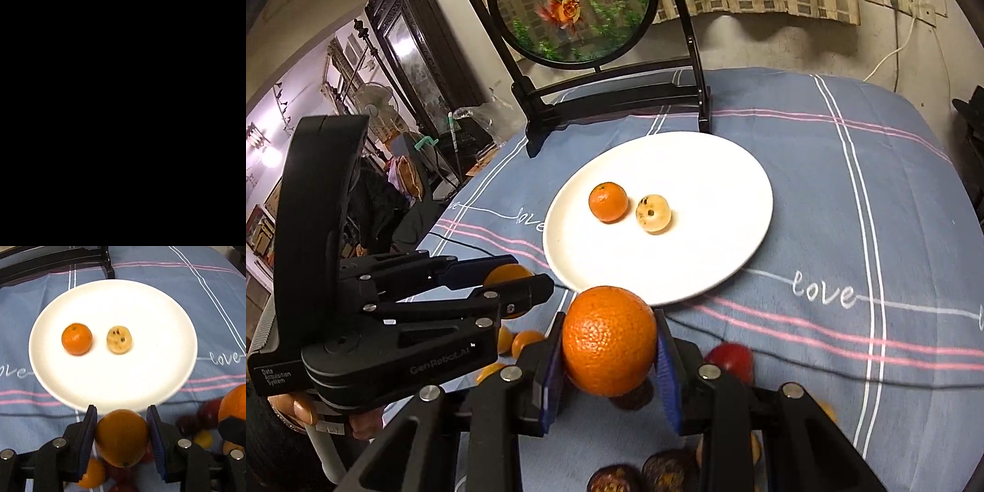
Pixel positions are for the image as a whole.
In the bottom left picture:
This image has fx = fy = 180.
1. i need the depth for the smooth yellow-orange round fruit @ (122, 436)
About 9.5 cm from the camera.
2. Quick check: the small mandarin @ (76, 338) wider than 9 cm?
no
3. what is distance between the round white ceramic plate @ (150, 383) and the smooth yellow-orange round fruit @ (122, 436)
Just about 15.4 cm.
